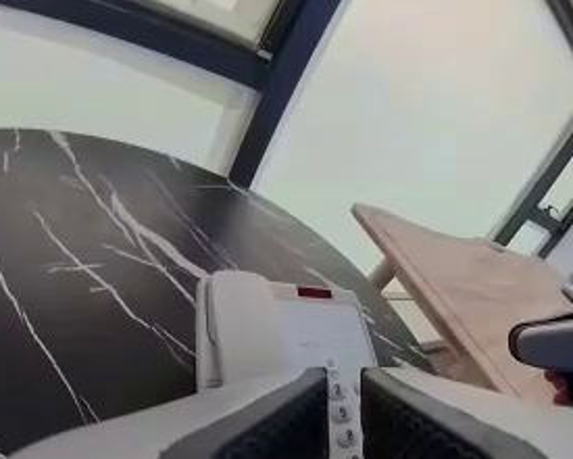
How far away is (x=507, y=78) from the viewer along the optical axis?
1036 mm

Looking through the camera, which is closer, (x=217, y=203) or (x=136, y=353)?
(x=136, y=353)

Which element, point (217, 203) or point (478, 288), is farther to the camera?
point (478, 288)

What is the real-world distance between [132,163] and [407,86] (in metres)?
0.902

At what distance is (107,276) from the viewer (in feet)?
1.006

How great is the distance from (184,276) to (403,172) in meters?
1.056

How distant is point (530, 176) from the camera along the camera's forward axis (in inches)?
57.35

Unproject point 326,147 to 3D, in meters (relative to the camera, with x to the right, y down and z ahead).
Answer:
(0.129, -0.280, 1.037)

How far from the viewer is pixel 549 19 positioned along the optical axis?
0.889 m

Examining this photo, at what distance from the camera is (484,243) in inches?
37.35

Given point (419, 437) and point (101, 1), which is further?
point (101, 1)

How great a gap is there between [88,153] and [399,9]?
3.014 ft

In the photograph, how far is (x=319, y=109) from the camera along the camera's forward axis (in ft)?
3.122

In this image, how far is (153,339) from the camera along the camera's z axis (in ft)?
0.900

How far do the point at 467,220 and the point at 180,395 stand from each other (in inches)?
65.69

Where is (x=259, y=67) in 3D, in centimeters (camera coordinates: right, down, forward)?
(-8.2, -41.7, 77.1)

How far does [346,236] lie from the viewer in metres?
1.320
